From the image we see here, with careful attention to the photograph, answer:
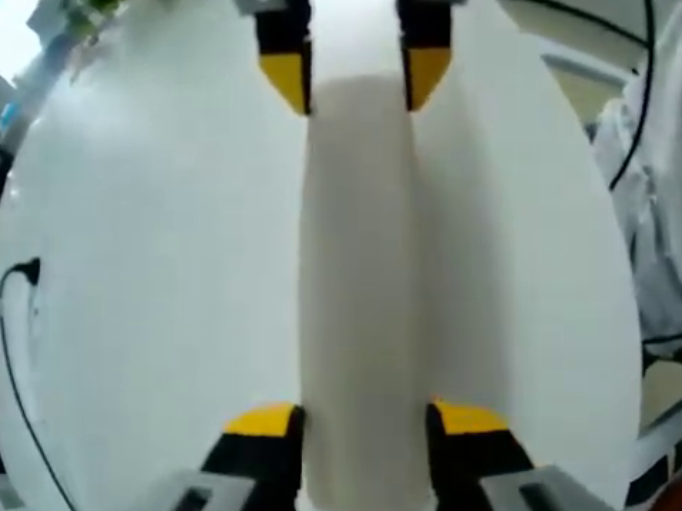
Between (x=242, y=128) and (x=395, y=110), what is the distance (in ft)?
0.397

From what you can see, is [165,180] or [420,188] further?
[165,180]

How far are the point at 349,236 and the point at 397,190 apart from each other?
3.2cm

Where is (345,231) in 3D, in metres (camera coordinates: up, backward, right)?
(0.011, -0.130, 0.002)

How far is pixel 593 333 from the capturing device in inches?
4.92

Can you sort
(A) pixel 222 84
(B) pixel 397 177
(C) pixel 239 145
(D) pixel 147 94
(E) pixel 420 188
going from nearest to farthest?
(B) pixel 397 177 < (E) pixel 420 188 < (C) pixel 239 145 < (A) pixel 222 84 < (D) pixel 147 94

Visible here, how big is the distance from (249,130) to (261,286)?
120 millimetres

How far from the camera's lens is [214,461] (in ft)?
0.204

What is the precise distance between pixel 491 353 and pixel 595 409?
0.087 meters

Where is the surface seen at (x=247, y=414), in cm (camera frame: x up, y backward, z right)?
(-5.5, -9.0, -3.4)

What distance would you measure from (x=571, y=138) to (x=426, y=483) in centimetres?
24.0

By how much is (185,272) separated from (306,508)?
16.8cm

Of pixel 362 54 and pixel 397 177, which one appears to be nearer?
pixel 397 177

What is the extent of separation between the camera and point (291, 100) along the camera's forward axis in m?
0.141

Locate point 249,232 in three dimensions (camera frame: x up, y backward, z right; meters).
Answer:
(0.015, -0.179, -0.056)

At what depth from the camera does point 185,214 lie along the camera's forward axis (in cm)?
19.3

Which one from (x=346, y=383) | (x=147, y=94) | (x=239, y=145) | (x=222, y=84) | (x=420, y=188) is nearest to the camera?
(x=346, y=383)

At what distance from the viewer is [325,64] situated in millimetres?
212

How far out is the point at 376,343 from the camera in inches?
4.52

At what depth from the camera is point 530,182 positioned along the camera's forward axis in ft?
0.514

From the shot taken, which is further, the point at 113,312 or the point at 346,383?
the point at 113,312

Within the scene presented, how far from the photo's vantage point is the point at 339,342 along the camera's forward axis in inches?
4.63

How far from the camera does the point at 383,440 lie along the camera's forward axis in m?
0.103
